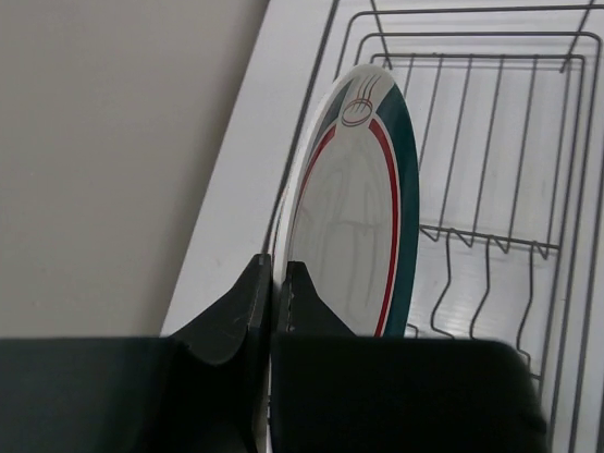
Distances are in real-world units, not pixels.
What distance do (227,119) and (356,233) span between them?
39.9 centimetres

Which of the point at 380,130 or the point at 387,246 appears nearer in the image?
the point at 380,130

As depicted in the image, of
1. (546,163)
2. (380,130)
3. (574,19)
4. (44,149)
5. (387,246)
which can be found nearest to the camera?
(380,130)

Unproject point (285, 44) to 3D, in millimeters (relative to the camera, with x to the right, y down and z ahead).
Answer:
(-21, -240, 556)

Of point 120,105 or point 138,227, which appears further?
point 138,227

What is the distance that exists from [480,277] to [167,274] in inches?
13.79

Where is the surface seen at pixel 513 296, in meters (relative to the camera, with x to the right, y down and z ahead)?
(0.191, 0.063, 0.387)

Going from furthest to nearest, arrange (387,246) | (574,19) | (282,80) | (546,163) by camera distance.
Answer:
(282,80) > (574,19) > (546,163) > (387,246)

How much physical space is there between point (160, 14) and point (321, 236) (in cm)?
37.8

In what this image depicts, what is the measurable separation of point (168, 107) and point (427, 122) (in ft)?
0.94

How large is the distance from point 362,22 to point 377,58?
0.06 m

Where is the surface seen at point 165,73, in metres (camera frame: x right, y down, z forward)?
(-0.150, -0.169, 0.466)

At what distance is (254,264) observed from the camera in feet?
0.43

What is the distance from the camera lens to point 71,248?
39.6cm

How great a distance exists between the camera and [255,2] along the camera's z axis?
0.59m

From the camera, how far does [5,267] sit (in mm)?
343

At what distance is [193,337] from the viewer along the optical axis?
0.255ft

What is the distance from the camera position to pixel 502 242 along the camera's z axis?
40.2 centimetres

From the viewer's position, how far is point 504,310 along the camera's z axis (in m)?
0.39

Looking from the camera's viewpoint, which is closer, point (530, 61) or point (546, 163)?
point (546, 163)

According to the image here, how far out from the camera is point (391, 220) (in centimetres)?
23.8

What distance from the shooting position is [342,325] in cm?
8.5

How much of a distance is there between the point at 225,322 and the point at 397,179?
0.553 feet
